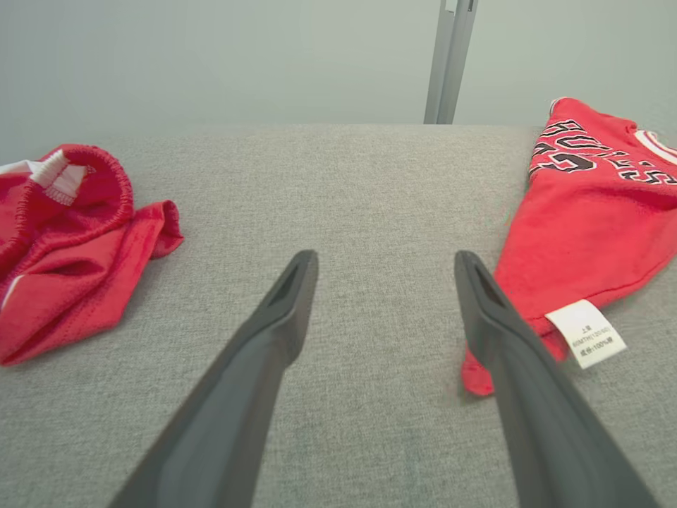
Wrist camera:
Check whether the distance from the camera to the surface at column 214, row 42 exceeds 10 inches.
yes
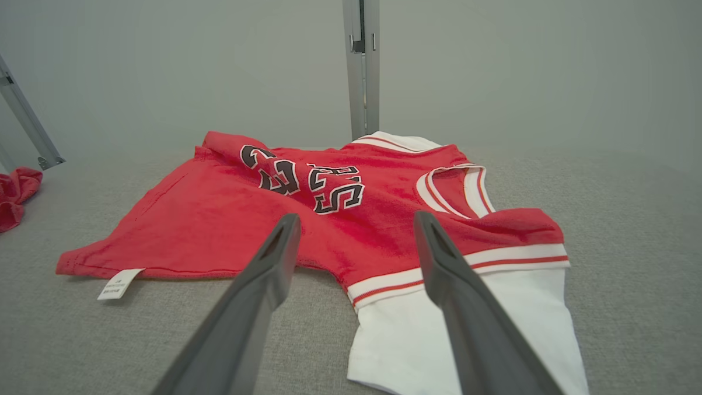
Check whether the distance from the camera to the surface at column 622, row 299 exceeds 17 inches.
no
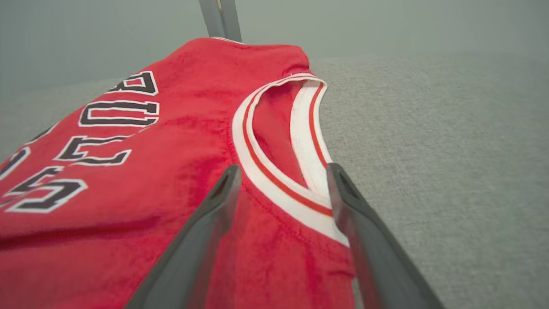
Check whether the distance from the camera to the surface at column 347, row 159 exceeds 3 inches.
yes
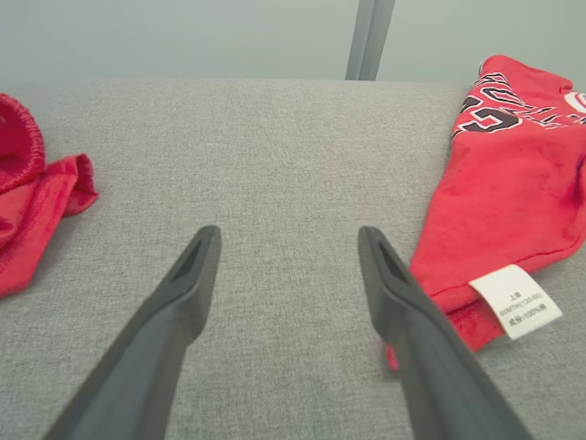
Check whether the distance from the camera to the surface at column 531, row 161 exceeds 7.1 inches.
yes
